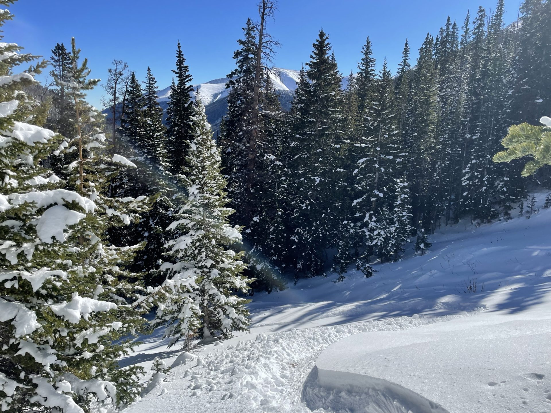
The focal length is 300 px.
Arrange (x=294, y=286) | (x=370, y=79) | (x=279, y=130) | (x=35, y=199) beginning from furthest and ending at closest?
(x=370, y=79)
(x=279, y=130)
(x=294, y=286)
(x=35, y=199)

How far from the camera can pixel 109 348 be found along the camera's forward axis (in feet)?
21.1

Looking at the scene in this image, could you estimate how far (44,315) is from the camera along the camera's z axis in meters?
4.58

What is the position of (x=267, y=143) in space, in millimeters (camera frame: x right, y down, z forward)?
(-600, -4467, 21141)

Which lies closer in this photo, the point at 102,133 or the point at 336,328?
the point at 102,133

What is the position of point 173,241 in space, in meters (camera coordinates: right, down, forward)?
(-4.42, 1.51, 12.87)

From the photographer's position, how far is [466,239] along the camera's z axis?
28.3 metres

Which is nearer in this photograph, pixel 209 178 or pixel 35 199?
pixel 35 199

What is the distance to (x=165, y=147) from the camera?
91.1 feet

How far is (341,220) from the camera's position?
2634 cm

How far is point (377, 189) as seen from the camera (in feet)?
87.1

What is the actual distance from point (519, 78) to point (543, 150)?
39.8 metres

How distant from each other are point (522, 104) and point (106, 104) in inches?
1734

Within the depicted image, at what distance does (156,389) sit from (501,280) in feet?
51.2

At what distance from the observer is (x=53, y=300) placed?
18.1ft

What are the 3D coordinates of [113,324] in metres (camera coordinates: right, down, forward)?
(-3.34, 2.44, 6.15)

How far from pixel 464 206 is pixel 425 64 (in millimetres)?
24792

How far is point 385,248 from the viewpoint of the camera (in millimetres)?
25953

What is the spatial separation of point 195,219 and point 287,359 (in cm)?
679

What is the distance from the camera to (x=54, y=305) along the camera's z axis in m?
5.07

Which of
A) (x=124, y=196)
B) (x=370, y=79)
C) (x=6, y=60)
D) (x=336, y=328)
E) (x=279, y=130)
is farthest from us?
(x=370, y=79)

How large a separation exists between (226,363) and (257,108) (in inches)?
641

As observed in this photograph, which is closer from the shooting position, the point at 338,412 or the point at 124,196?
the point at 338,412
